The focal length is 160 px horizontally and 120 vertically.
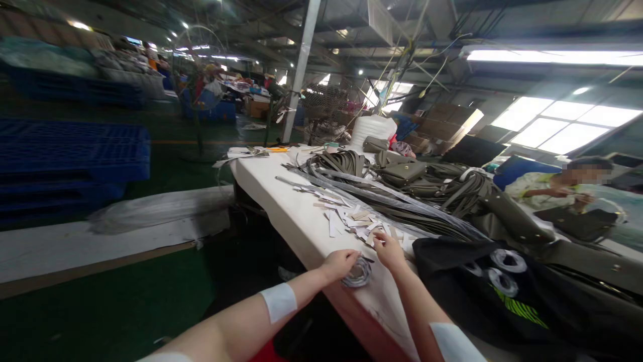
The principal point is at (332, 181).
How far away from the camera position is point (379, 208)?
2.350 ft

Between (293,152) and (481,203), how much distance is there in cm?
113.3

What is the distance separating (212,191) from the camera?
1315 mm

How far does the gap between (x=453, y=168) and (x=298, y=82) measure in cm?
122.4

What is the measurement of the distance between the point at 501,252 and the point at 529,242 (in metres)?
0.269

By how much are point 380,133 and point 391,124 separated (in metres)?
0.124

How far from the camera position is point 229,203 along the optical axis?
1.277 meters

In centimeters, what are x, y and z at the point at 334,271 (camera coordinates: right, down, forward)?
(0.5, 28.2, 37.1)

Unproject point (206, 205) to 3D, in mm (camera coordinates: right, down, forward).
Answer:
(-989, 250, 1230)

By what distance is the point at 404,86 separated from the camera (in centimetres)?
658.3

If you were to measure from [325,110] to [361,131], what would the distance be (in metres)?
0.397

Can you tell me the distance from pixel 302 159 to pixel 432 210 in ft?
2.614

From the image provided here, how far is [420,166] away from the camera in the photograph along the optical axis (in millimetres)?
1021

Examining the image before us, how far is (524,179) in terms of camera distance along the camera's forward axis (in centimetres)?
142.6

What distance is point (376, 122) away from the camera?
1321 mm

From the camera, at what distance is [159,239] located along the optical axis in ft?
3.381

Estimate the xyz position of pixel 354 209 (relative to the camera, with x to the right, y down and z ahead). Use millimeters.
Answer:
(89, 159, 660)

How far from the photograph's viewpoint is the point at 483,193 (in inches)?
35.09
